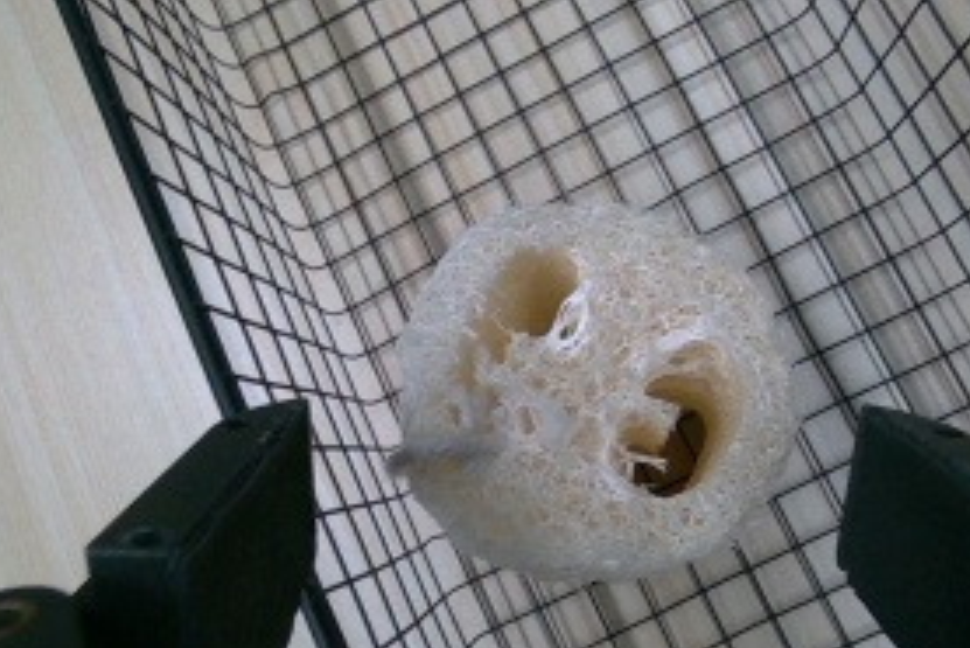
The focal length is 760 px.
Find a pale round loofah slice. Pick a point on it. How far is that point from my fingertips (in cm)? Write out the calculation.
Where the fingertips would meet: at (562, 447), depth ~ 11.2 cm
Pale round loofah slice: at (593, 418), depth ~ 11.2 cm
Ahead = object depth - fingertip depth = 11.2 - 11.2 = 0.0 cm
Right of the fingertips ~ 0.5 cm
Down from the fingertips ~ -0.4 cm
Straight-line distance = sqrt(ahead**2 + right**2 + down**2) = sqrt(0.0**2 + 0.5**2 + (-0.4)**2) = 0.6 cm
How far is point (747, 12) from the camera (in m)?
0.196
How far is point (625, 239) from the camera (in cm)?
11.8
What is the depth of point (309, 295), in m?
0.207
